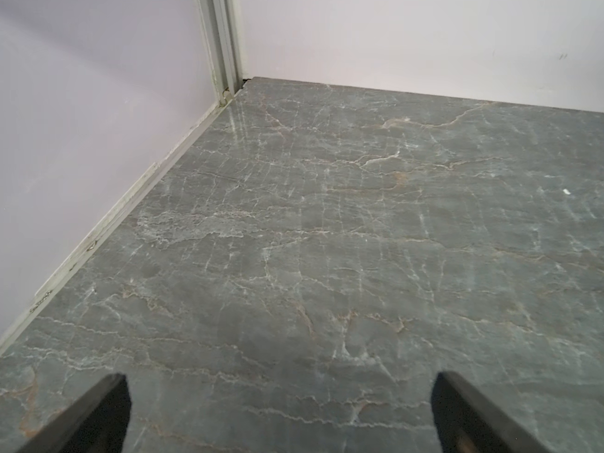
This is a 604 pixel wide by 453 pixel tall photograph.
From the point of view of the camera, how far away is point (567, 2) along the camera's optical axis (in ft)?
1.05

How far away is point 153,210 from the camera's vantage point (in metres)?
0.27

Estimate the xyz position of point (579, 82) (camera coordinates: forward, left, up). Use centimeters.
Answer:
(35.5, -29.1, 14.4)

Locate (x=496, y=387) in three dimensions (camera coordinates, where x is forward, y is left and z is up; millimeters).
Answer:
(179, -102, -80)

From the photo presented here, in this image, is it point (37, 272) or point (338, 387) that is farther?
point (37, 272)

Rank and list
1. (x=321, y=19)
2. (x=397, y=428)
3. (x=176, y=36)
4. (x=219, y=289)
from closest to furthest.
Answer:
(x=397, y=428)
(x=219, y=289)
(x=176, y=36)
(x=321, y=19)

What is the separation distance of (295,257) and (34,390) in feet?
0.59

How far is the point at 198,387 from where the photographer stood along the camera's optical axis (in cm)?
17.8

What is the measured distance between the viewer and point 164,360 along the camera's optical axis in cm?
18.8

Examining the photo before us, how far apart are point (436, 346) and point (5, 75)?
1.120ft

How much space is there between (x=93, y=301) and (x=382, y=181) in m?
0.25

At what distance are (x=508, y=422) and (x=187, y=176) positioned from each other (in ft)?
0.95

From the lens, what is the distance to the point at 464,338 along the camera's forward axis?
19.6 centimetres

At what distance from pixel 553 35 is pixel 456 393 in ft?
1.30

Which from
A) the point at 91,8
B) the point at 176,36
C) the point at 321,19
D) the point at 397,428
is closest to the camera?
the point at 397,428

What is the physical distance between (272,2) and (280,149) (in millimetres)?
206

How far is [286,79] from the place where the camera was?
0.43m

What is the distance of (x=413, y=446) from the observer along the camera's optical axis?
162 mm

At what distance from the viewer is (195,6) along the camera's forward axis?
0.37 metres

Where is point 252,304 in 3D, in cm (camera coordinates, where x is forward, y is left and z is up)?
(21.1, 3.5, -4.9)

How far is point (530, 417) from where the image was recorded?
0.559ft

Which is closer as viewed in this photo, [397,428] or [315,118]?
[397,428]

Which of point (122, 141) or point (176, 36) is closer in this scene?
point (122, 141)
